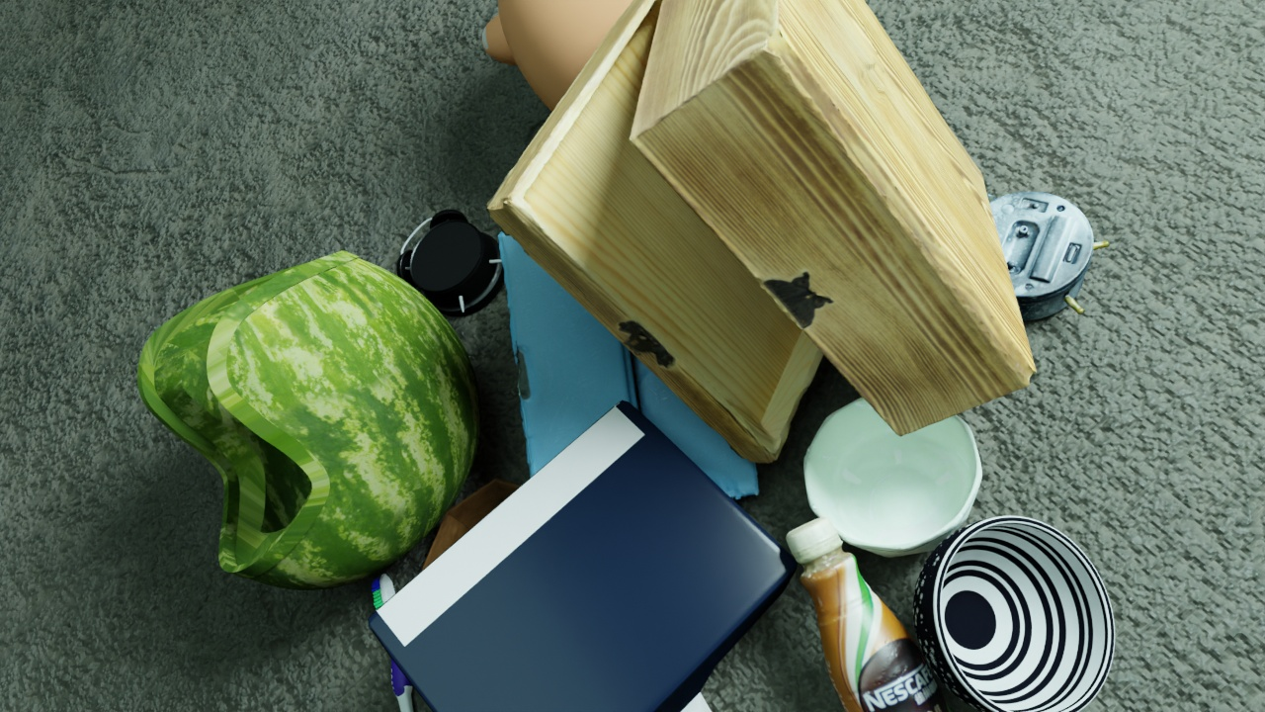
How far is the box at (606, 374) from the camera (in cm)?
69.1
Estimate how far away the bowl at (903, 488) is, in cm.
63.1
